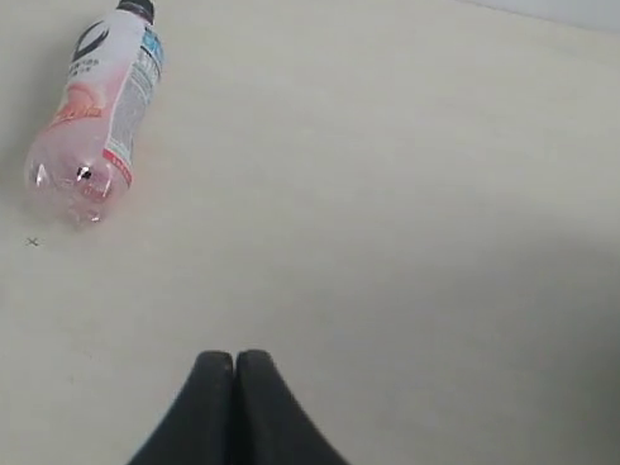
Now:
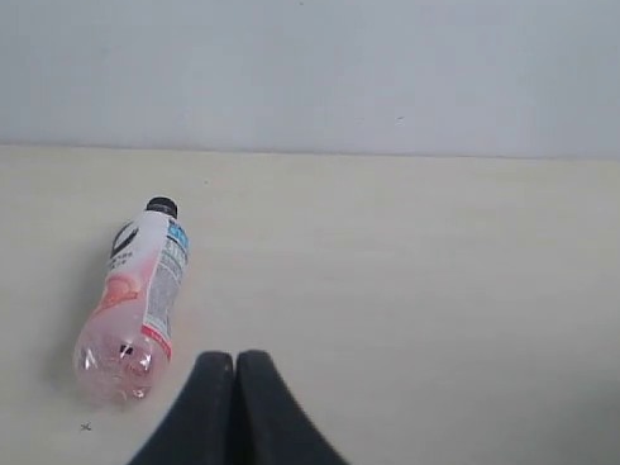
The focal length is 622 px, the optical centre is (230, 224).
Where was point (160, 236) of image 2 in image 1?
[132, 45]
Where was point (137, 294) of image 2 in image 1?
[100, 112]
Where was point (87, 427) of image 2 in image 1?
[34, 242]
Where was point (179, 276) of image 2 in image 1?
[148, 96]
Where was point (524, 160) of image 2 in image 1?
[543, 20]
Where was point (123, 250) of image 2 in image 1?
[88, 54]
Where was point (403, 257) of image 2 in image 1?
[392, 111]
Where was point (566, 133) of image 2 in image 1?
out of view
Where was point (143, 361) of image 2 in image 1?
[101, 187]
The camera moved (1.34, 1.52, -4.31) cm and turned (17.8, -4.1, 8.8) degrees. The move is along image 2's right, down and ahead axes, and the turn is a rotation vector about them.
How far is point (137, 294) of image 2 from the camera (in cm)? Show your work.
Same point in image 1: (100, 112)
Lens distortion: small
Without the rotation = (100, 112) rotated by (-17.8, 4.1, -8.8) degrees = (146, 324)
Disparity in y = 324 - 294 = 30 px
Pixels from centre = 324 - 224 = 100 px
Depth = (focal length * move down - pixels from centre * move ahead) / disparity = (622 * 1.52 - 100 * (-4.31)) / 30 = (945.44 - (-431)) / 30 = 1376.44 / 30 = 45.9 cm
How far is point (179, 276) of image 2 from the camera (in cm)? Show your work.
Same point in image 1: (148, 96)
Lens distortion: small
Without the rotation = (148, 96) rotated by (-17.8, 4.1, -8.8) degrees = (190, 301)
Disparity in y = 301 - 276 = 25 px
Pixels from centre = 301 - 224 = 77 px
Depth = (focal length * move down - pixels from centre * move ahead) / disparity = (622 * 1.52 - 77 * (-4.31)) / 25 = (945.44 - (-331.87)) / 25 = 1277.31 / 25 = 51.1 cm
